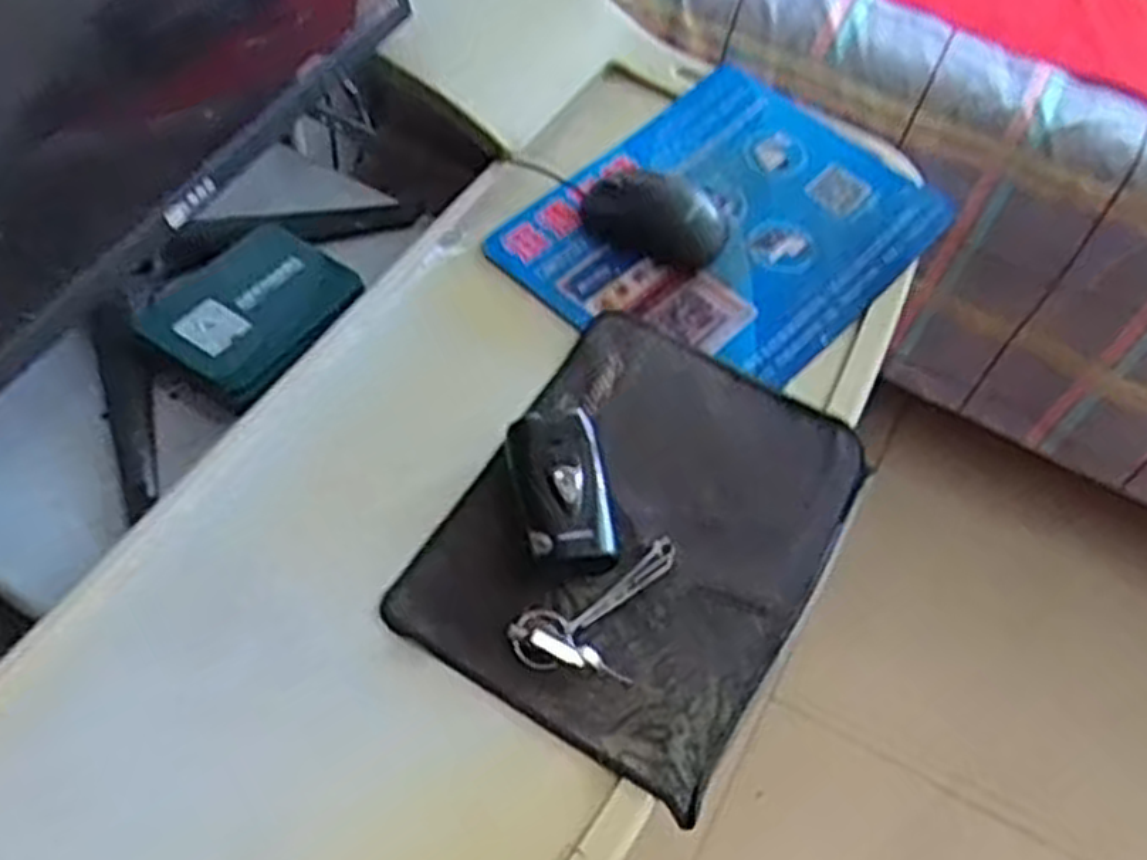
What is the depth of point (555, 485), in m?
0.56
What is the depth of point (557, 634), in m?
0.54
